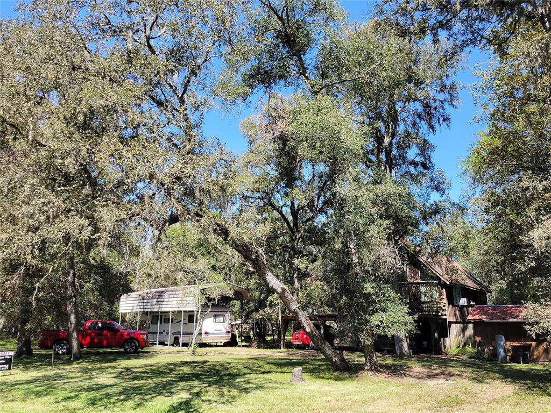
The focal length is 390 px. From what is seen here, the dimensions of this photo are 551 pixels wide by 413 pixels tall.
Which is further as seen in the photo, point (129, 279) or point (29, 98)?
point (129, 279)

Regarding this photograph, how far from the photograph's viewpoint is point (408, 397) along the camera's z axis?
9.59 meters

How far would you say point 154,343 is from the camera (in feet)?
96.6

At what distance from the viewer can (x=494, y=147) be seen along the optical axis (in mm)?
19438

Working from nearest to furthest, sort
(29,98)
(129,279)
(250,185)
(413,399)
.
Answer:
(413,399), (29,98), (250,185), (129,279)

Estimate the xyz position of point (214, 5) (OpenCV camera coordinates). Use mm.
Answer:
(-1698, -5589, 10961)

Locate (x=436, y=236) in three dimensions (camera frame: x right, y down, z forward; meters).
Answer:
(6.43, 1.19, 15.72)

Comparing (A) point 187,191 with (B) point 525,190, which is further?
(B) point 525,190

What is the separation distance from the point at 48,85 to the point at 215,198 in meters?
5.50

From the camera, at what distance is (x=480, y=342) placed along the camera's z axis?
20844 mm

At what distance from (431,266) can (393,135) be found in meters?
7.83

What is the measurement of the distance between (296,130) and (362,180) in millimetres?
3159

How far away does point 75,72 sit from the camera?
10.6 metres

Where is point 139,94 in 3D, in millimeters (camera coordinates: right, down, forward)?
(-3561, -2914, 10289)

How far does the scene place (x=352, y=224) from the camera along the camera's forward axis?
13.0 meters

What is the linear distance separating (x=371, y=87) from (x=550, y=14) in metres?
7.12

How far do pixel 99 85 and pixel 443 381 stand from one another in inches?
512

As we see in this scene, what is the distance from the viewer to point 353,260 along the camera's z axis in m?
13.2

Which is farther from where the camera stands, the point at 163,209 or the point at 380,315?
the point at 380,315

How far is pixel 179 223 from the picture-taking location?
11.8m

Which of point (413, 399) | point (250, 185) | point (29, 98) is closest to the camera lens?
point (413, 399)

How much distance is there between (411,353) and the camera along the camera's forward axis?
21.8m

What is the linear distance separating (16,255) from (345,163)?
33.7 ft
